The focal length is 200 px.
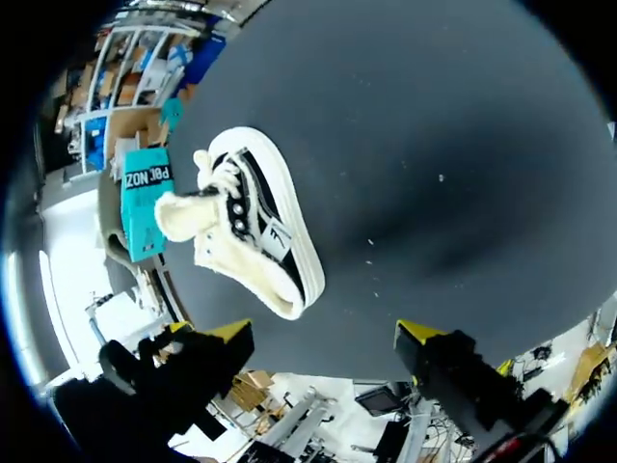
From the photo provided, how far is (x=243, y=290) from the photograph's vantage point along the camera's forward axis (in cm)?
35.8

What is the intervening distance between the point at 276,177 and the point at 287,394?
267.2cm

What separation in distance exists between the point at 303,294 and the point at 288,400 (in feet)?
8.352

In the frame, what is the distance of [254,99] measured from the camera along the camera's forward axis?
228 mm

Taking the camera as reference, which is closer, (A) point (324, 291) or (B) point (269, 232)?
(B) point (269, 232)

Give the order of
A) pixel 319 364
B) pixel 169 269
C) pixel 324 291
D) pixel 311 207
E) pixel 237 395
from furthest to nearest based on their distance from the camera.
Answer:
pixel 237 395
pixel 169 269
pixel 319 364
pixel 324 291
pixel 311 207

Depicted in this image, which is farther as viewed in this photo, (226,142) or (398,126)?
(226,142)

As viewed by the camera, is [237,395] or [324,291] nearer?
[324,291]

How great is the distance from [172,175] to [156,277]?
1063mm

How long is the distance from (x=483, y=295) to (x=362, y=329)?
0.157m

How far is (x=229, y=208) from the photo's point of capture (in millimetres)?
175

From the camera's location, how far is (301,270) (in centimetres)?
22.7

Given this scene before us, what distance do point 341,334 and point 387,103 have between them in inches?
11.34

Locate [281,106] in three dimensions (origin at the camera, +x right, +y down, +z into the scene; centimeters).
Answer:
(-5.2, -18.0, 21.1)

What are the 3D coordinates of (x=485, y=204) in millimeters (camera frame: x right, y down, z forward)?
(151, -38, 138)

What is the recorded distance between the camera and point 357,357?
26.5 centimetres

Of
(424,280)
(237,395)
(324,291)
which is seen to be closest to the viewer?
(424,280)

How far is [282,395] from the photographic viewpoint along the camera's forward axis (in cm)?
209.9

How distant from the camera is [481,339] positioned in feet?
0.540

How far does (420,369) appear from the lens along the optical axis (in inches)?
2.52

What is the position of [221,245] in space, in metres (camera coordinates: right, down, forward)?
(-0.125, -0.001, 0.231)

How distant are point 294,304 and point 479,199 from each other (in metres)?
0.226

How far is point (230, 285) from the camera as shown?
377mm
